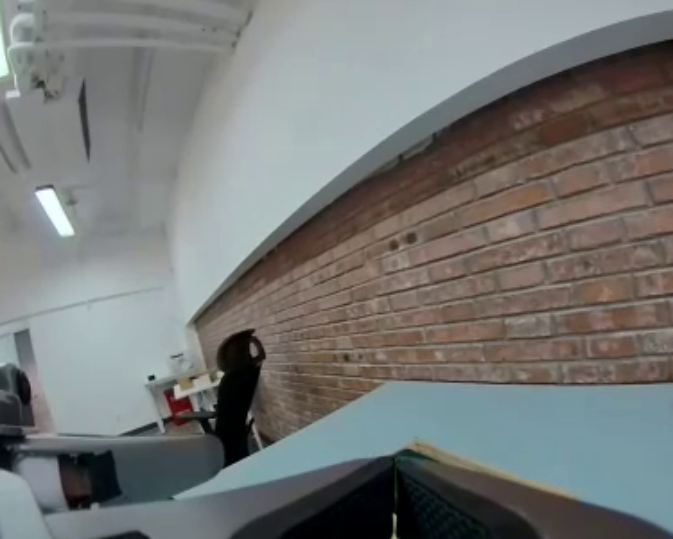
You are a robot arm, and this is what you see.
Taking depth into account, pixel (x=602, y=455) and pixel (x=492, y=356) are 0.386 metres apart.
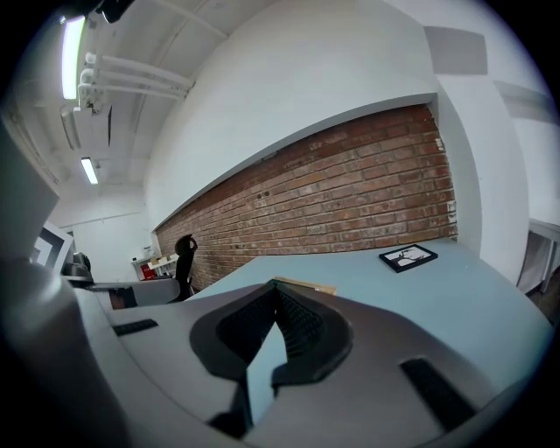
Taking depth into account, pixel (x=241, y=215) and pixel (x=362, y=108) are 1.045 metres apart.
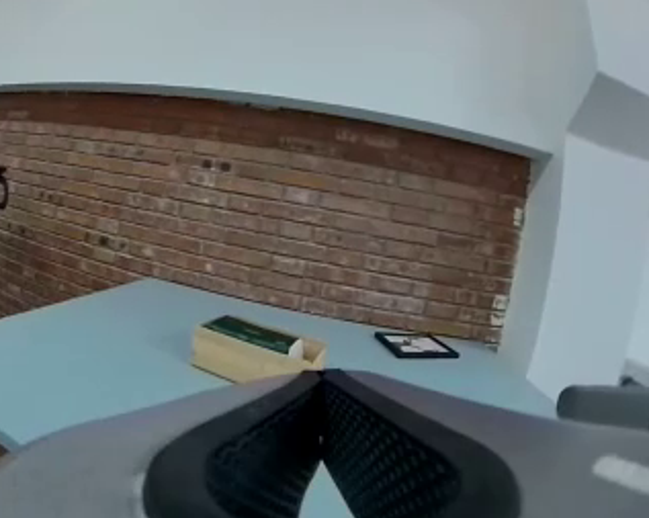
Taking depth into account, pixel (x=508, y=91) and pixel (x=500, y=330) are 0.840 metres apart.
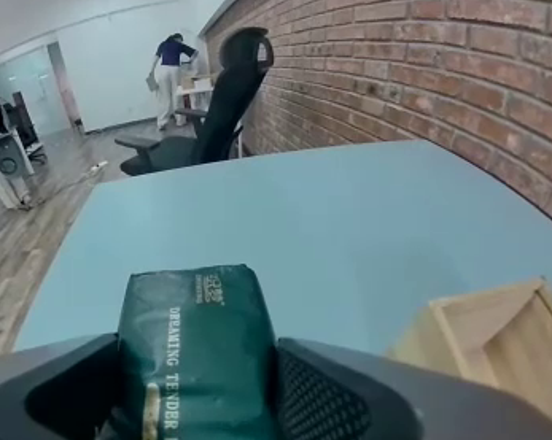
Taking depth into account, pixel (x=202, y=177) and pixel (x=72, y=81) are 4.955 metres apart.
